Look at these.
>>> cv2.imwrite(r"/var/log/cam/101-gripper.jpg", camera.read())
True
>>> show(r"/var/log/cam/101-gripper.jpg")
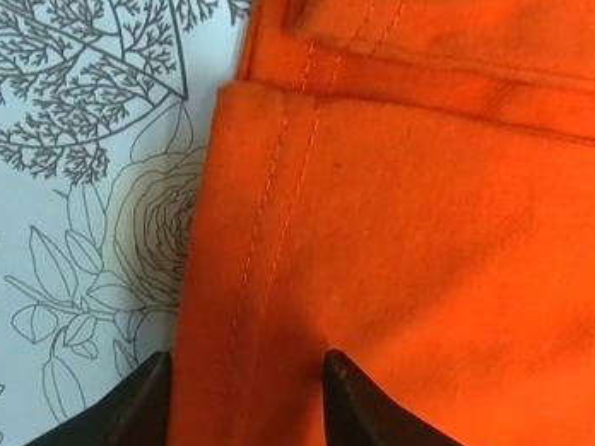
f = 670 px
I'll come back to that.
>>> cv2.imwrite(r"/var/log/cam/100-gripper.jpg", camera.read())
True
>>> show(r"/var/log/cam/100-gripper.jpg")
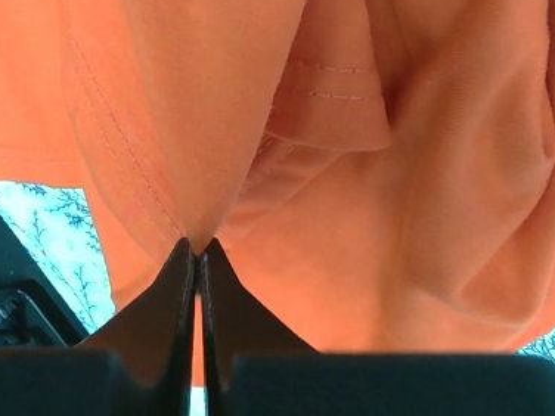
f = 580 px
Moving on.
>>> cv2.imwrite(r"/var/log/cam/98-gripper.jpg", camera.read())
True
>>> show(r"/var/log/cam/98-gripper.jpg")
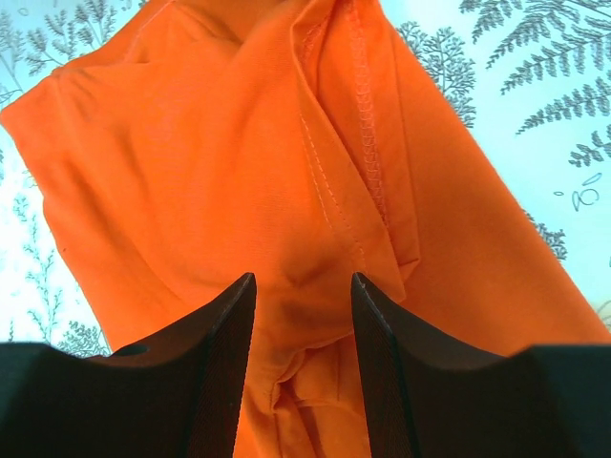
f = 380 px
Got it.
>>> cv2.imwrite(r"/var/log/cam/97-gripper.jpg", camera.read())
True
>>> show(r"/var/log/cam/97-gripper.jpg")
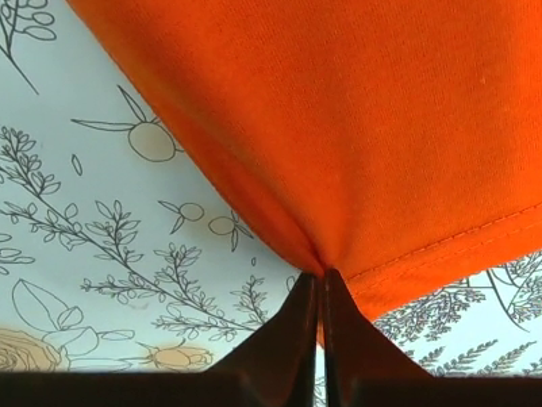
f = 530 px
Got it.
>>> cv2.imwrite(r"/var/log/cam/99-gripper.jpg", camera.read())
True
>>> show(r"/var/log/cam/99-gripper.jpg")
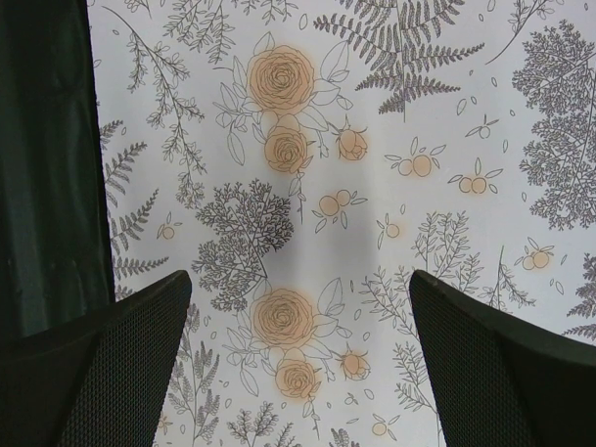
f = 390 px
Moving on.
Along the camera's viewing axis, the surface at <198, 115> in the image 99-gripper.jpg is 9 inches out.
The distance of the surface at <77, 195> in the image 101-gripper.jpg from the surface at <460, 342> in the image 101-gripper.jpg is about 4 inches.
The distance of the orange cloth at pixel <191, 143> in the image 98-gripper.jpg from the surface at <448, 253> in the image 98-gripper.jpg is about 5 inches.
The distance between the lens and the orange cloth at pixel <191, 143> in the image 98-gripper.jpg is 8 inches.
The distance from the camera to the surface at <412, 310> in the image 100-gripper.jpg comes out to 7 inches.
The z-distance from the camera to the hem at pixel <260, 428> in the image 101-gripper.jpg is 6 inches.
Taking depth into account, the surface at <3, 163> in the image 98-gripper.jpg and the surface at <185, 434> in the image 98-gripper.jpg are 12 inches apart.
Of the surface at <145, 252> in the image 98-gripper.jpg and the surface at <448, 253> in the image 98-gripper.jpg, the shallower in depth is the surface at <448, 253> in the image 98-gripper.jpg.
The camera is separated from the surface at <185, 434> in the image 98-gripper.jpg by 3 inches.
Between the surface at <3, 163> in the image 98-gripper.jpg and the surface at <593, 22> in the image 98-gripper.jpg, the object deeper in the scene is the surface at <3, 163> in the image 98-gripper.jpg.
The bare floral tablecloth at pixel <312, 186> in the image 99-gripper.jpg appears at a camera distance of 9 inches.
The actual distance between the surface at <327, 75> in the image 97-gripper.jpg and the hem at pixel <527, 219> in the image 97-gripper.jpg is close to 3 inches.
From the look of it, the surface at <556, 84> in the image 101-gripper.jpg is 6 inches from the camera.
